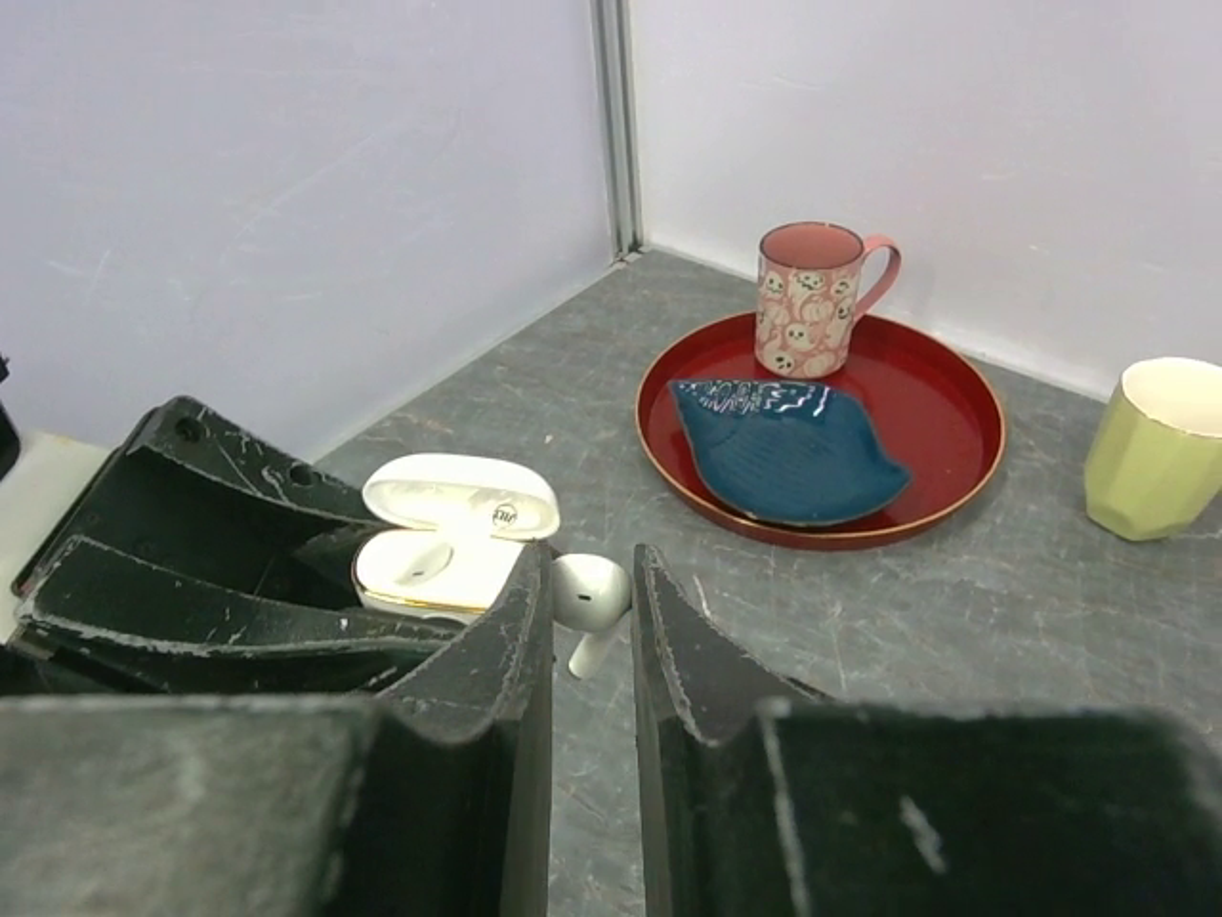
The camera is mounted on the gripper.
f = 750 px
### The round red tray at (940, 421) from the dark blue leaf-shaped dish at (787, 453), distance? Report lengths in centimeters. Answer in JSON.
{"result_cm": 15.2}

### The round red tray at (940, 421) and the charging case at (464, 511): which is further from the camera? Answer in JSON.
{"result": "round red tray"}

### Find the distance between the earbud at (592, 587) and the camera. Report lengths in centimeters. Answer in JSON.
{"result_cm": 14.4}

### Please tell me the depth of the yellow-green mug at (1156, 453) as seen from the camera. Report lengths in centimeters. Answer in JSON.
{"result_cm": 46.9}

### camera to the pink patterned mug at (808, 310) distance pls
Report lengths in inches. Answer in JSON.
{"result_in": 25.0}

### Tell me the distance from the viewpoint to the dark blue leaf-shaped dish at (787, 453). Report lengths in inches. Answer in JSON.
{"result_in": 23.5}

